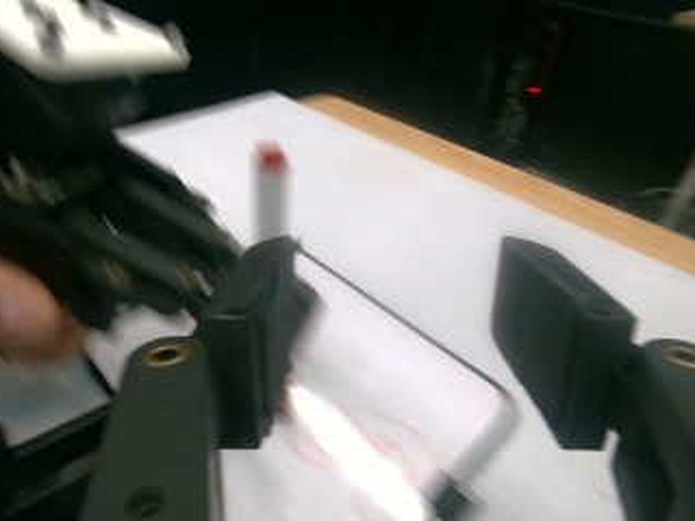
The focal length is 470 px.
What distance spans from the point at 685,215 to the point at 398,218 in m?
1.49

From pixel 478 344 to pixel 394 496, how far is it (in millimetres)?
116

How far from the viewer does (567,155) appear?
1.81 meters

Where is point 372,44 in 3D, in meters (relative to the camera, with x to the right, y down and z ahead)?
(0.083, -0.716, 1.557)

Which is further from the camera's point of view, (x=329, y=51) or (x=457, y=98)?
(x=457, y=98)

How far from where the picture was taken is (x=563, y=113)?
1.78 meters

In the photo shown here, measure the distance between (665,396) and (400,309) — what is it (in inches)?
10.13

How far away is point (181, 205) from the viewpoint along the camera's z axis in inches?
8.22

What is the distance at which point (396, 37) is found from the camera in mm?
1565

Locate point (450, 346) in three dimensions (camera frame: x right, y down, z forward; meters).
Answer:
(0.065, 0.054, 0.294)

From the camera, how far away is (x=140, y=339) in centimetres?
28.2

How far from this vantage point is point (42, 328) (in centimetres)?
16.1

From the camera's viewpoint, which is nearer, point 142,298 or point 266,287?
point 266,287

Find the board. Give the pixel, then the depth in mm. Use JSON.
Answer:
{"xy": [409, 359], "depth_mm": 282}

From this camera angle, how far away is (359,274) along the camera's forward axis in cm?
34.5

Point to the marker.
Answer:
[270,200]

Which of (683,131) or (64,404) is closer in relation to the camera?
(64,404)

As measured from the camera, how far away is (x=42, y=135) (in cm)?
15.6

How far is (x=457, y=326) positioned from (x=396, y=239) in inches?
3.97
